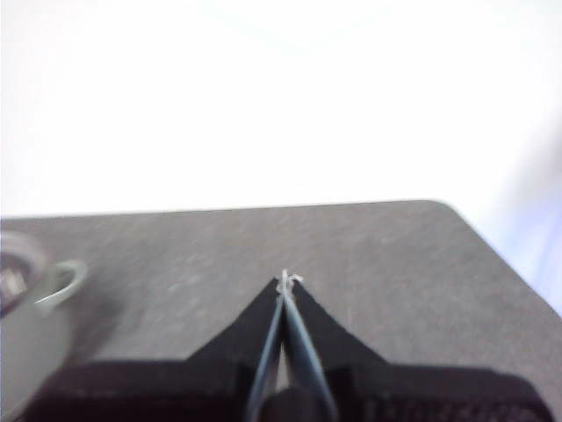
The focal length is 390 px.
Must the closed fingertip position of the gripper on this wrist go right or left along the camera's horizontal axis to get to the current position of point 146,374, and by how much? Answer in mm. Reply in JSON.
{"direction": "left", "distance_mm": 19}

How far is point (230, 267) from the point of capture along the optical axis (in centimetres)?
66.4

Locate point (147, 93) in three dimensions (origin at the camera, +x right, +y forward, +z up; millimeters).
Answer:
(-262, 745, 218)

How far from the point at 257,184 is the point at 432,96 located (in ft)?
1.278

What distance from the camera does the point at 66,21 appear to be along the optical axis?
68.0 centimetres

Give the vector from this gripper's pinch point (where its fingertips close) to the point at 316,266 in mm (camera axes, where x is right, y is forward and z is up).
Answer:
(48, 532, -70)

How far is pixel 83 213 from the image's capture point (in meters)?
0.841

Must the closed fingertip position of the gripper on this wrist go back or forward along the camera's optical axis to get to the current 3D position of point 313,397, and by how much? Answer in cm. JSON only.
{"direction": "back", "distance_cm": 5.0}

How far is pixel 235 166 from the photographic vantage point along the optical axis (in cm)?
82.0

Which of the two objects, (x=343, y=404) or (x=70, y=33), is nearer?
(x=343, y=404)

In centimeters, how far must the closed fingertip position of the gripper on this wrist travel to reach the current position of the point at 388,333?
43.8

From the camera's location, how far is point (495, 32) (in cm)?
72.5

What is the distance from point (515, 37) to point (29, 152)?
3.119 feet

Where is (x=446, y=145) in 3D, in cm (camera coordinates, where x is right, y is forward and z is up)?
(32.8, 82.3, 13.3)

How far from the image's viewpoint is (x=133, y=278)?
0.639 metres

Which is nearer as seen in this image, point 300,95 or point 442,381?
point 442,381

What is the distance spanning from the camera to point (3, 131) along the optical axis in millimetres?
757

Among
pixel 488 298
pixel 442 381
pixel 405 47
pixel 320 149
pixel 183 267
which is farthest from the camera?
pixel 320 149

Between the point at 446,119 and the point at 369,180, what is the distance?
19.4 centimetres

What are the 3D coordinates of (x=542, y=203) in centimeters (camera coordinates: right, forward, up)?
(57.1, 89.4, 1.4)

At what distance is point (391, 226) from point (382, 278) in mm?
180

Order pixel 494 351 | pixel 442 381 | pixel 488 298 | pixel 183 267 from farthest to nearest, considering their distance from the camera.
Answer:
pixel 183 267, pixel 488 298, pixel 494 351, pixel 442 381

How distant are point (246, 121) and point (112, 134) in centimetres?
26.0

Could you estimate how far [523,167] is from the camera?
851mm

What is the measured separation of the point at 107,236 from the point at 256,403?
756 mm

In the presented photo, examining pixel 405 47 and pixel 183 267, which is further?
pixel 405 47

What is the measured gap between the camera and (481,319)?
0.551 meters
